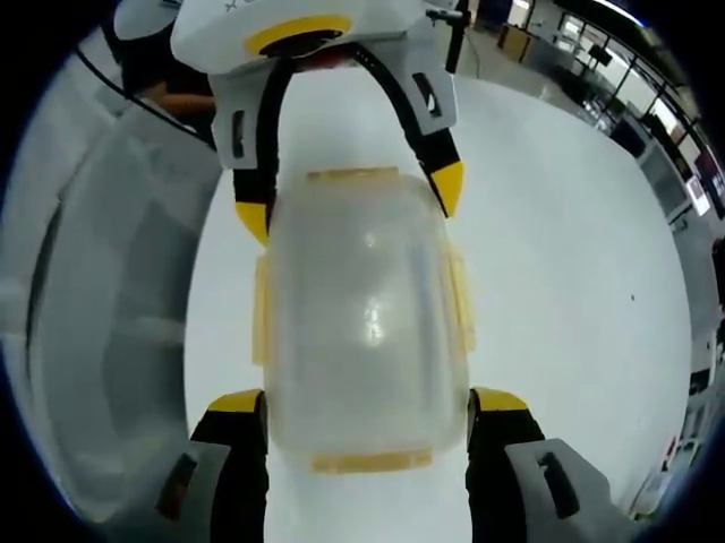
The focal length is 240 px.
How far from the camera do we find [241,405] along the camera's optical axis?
0.079 meters

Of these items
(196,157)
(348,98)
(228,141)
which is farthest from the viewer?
(348,98)

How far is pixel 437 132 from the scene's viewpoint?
105mm

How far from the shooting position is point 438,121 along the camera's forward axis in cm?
9.9

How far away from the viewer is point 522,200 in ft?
0.764

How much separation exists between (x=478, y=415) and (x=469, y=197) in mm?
221

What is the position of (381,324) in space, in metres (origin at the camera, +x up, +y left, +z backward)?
(-0.025, -0.008, -0.127)

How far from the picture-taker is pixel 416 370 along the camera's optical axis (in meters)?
0.118

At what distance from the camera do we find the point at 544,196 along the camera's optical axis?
237 mm

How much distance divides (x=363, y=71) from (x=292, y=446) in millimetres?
548

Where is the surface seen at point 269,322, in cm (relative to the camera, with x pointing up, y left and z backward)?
(-2.6, 5.6, -12.8)

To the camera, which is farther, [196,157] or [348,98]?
[348,98]

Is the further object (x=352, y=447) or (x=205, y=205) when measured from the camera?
(x=205, y=205)

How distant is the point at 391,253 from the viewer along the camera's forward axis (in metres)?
0.140

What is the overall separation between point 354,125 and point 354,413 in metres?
0.317

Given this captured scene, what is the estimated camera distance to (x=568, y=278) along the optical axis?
201 mm

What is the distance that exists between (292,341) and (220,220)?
0.187 meters

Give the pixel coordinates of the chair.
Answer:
(102, 317)
